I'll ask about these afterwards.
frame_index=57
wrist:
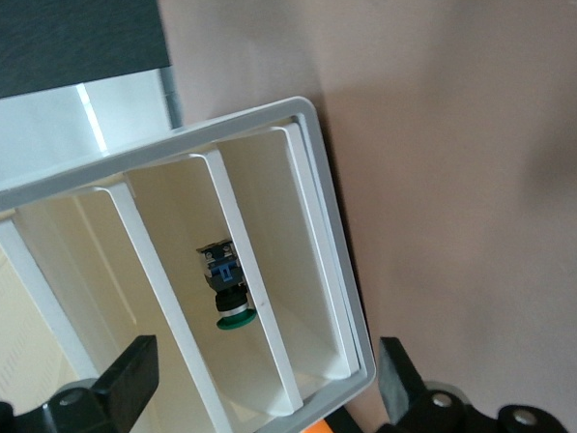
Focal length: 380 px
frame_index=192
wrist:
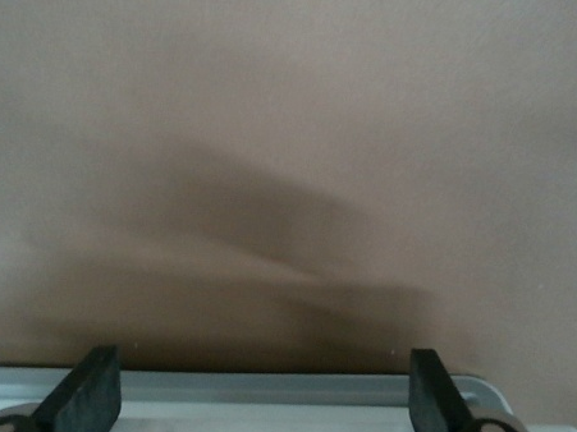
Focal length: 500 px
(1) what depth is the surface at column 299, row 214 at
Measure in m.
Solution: 0.208 m.
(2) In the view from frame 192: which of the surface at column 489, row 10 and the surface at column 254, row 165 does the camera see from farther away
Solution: The surface at column 254, row 165.
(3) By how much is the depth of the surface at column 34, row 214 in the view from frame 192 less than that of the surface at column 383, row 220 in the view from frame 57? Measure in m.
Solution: 0.061 m.
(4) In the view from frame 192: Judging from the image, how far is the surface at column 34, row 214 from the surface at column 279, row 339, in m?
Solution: 0.123 m.
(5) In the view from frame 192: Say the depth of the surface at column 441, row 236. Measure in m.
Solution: 0.210 m.
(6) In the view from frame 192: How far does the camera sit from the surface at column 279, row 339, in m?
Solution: 0.240 m.
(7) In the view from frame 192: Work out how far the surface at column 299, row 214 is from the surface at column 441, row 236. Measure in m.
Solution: 0.061 m.
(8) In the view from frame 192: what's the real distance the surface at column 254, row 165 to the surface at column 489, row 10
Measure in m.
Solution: 0.103 m.
